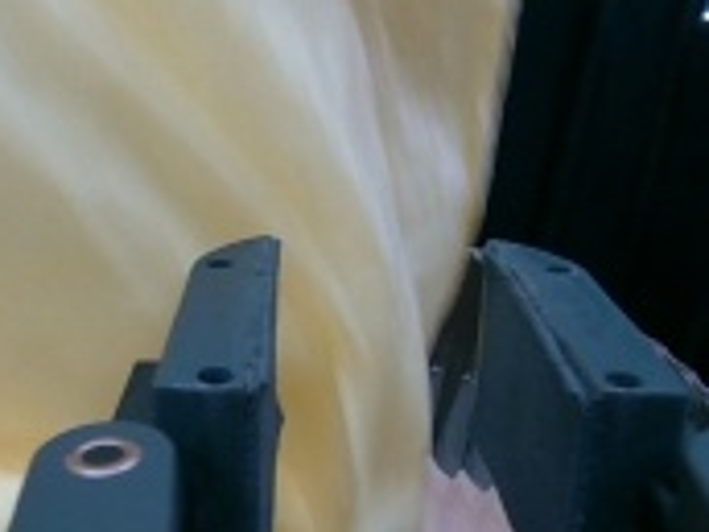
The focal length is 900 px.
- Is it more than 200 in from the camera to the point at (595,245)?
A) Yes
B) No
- B)
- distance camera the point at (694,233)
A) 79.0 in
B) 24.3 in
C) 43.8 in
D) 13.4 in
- A)
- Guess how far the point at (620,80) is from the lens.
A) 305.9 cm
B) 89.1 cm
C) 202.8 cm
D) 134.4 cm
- C)
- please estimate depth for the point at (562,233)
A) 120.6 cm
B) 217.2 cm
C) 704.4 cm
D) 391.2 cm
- B)
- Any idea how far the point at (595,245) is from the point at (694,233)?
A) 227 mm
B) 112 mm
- A)
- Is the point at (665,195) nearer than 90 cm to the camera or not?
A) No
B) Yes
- A)
